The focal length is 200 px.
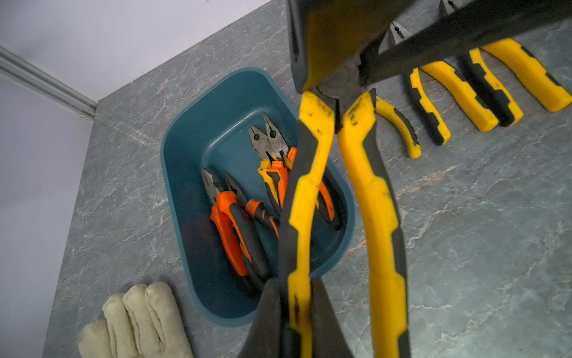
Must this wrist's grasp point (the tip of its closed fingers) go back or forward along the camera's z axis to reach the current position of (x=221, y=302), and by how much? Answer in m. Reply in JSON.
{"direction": "forward", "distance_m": 0.091}

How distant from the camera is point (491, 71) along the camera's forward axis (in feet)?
0.726

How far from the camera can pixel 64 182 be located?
415 millimetres

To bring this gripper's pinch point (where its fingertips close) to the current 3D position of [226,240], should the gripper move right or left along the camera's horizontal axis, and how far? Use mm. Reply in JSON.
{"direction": "left", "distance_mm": 73}

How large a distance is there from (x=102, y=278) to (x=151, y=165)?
0.576ft

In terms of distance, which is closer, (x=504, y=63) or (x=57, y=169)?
(x=504, y=63)

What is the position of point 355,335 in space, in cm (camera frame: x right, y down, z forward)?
(6.2, 13.7, 18.5)

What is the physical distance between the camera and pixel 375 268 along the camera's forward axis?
0.244ft

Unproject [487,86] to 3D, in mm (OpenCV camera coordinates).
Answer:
(201, -85, 203)

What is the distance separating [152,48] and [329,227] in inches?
20.23

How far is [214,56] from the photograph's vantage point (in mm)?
394

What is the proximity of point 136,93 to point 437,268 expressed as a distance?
1.959 feet

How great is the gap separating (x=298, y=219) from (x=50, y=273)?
515 millimetres

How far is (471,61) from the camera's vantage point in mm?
216

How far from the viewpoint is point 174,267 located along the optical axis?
0.887 ft

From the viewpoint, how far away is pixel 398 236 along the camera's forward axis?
7.3cm

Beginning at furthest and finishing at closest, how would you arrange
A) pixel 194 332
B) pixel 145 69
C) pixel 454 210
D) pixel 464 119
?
pixel 145 69 → pixel 194 332 → pixel 464 119 → pixel 454 210

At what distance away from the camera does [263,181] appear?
26.5 cm

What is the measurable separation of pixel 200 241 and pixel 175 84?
13.24 inches

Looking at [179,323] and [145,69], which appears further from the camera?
[145,69]

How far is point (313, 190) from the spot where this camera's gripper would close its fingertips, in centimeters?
5.1

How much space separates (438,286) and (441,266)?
1.6 centimetres

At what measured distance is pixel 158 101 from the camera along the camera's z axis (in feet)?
1.341

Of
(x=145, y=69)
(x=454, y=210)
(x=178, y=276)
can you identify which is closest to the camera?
(x=454, y=210)

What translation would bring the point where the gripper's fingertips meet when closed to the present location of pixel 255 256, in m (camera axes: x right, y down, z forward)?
(-0.033, 0.024, 0.105)

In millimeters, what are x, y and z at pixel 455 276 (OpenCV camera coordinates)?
(146, 82, 176)

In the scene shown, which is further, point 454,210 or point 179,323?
point 179,323
